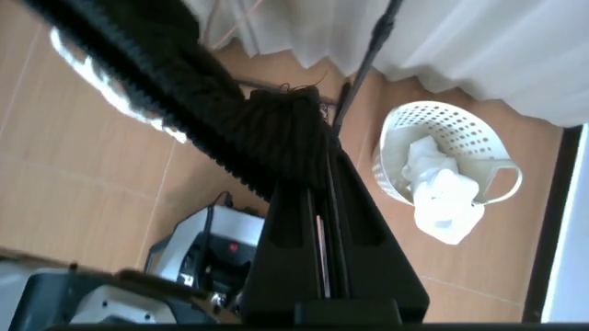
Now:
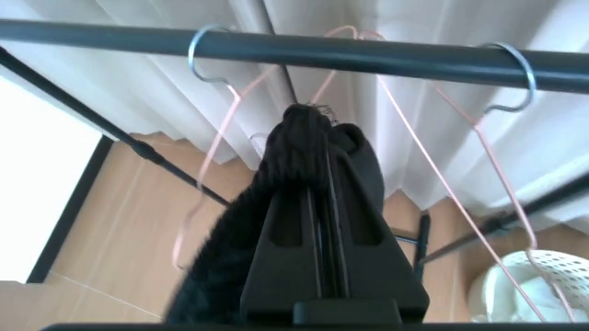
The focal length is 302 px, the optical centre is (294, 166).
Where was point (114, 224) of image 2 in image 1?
[16, 87]
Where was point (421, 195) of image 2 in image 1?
[346, 61]
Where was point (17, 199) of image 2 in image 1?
out of view
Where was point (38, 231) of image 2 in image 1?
out of view
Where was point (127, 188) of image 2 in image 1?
[25, 45]
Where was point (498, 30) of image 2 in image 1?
out of view
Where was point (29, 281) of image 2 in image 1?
out of view
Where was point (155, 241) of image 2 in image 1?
[70, 106]
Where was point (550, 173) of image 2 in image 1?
[449, 20]
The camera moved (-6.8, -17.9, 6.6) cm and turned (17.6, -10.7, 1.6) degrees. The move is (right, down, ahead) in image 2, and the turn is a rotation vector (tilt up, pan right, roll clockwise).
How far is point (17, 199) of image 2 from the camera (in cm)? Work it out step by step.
Same point in image 1: out of view, so can't triangulate
Depth by eye ~ 137.0 cm
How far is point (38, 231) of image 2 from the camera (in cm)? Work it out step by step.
Same point in image 1: out of view, so can't triangulate
Depth by eye ~ 149.0 cm
